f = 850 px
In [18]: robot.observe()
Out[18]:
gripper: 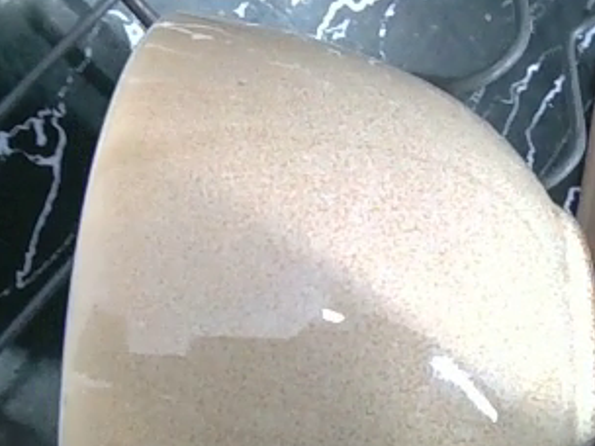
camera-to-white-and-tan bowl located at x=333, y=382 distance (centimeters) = 9.3
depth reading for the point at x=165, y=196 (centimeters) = 9.7
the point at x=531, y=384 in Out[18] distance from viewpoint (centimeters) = 10.0
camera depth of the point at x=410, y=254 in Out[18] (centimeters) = 9.9
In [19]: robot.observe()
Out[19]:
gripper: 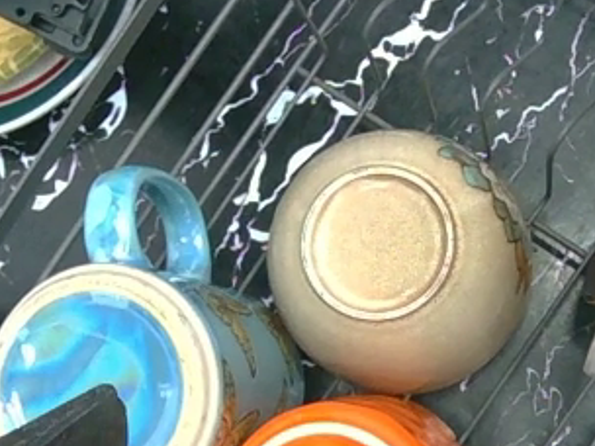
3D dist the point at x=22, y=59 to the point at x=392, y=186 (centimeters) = 22.1
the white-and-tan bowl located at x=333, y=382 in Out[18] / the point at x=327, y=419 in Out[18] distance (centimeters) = 0.4
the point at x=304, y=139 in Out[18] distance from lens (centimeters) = 10.3
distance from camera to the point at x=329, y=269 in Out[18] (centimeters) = 9.6
